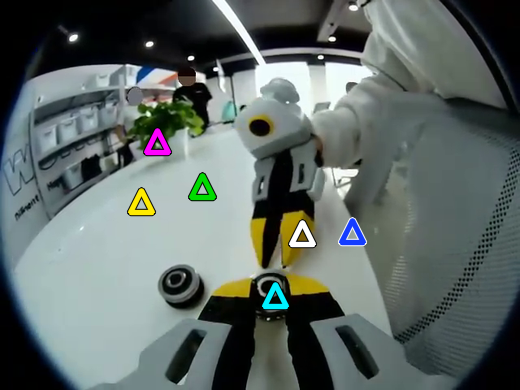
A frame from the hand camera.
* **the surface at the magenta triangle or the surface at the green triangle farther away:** the surface at the magenta triangle
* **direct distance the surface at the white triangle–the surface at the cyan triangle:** 5.8 cm
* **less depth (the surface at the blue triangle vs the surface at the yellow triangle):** the surface at the blue triangle
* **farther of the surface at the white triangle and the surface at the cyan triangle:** the surface at the white triangle
